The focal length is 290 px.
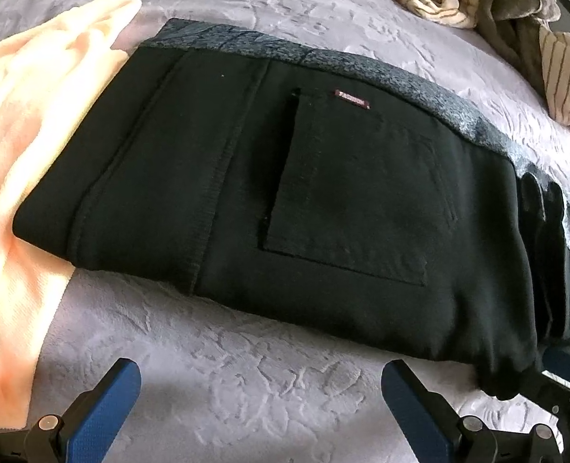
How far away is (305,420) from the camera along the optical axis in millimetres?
148

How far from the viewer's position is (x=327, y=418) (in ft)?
0.49

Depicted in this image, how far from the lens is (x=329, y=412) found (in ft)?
0.50

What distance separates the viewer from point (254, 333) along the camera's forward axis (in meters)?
0.17

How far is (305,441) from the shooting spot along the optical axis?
14.2 centimetres

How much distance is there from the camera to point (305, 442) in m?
0.14
